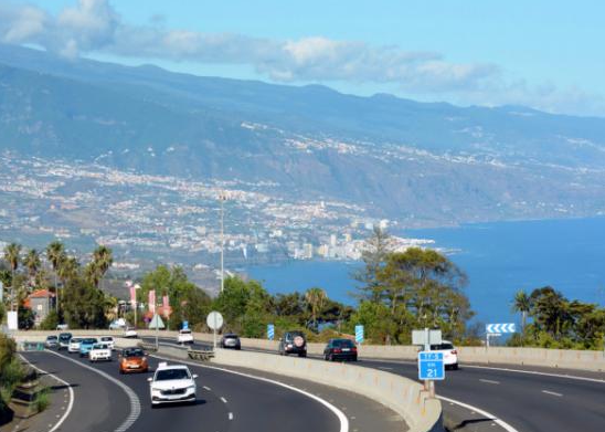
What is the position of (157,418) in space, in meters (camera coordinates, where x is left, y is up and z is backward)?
(3.97, -5.53, -34.24)

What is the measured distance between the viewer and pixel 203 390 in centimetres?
4370

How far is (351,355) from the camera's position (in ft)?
190

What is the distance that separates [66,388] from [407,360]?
729 inches

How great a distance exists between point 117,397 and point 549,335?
39167 millimetres

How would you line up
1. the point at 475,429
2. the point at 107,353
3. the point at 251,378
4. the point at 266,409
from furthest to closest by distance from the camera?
the point at 107,353 → the point at 251,378 → the point at 266,409 → the point at 475,429

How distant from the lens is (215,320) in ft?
192

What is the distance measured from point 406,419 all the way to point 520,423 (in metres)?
2.80

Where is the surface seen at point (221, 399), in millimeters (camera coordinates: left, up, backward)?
(2556, -5774, -39387)

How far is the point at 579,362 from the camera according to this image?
48434mm

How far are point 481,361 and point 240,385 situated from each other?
15250mm

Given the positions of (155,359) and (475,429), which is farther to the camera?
(155,359)

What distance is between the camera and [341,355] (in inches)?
2262

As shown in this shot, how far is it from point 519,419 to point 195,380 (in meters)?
22.5

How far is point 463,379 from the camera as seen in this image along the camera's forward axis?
4408 centimetres

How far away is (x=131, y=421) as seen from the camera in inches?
1332

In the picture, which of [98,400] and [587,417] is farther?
[98,400]

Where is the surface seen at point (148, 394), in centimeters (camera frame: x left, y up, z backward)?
(542, -630, -4402)

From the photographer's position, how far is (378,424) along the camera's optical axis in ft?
95.6

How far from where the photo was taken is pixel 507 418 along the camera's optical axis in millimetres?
29844

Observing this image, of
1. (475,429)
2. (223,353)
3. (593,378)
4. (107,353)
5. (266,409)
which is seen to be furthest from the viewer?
(107,353)

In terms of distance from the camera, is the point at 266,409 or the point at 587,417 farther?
the point at 266,409

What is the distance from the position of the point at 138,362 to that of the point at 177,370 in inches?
813
